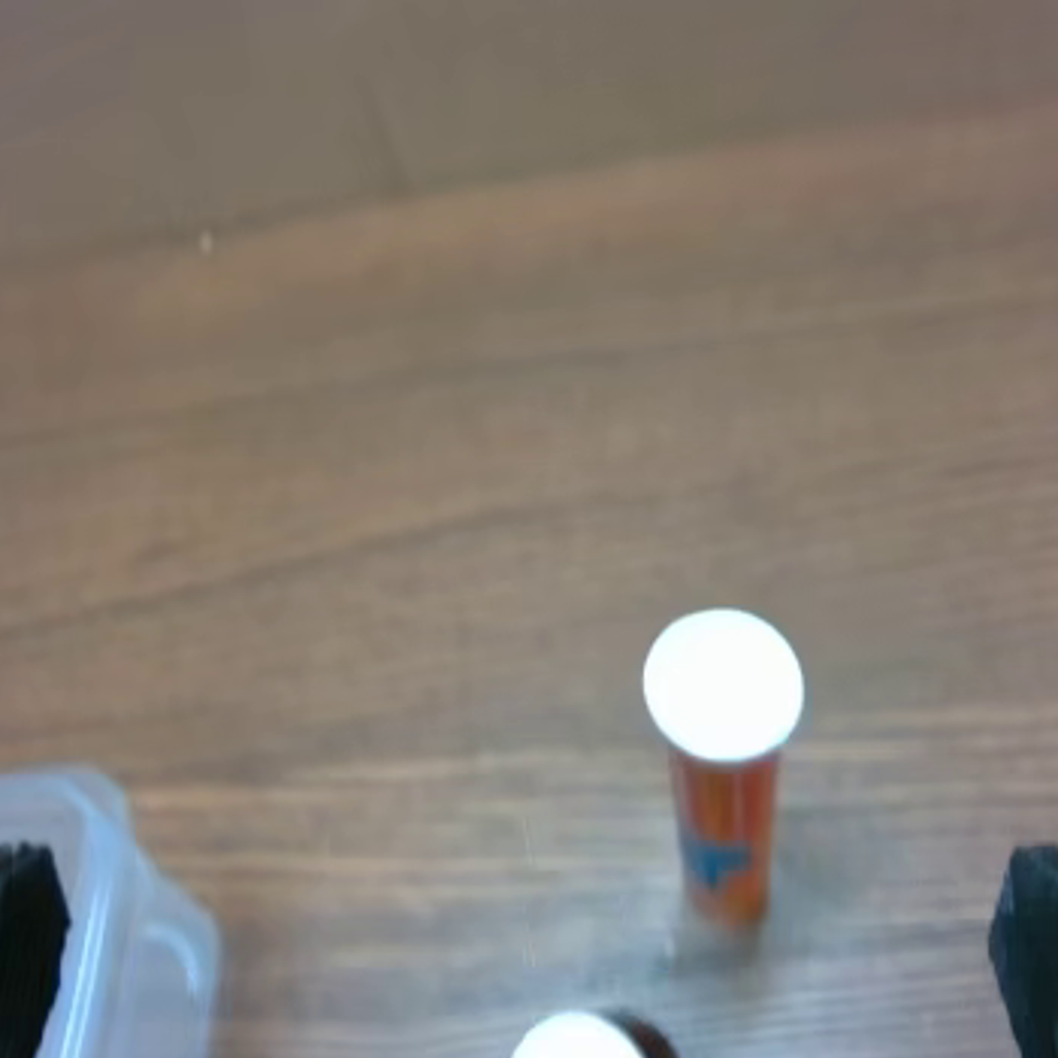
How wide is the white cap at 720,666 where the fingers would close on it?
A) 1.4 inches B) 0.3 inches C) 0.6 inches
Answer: A
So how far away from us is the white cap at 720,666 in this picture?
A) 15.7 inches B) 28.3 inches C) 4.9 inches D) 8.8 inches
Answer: D
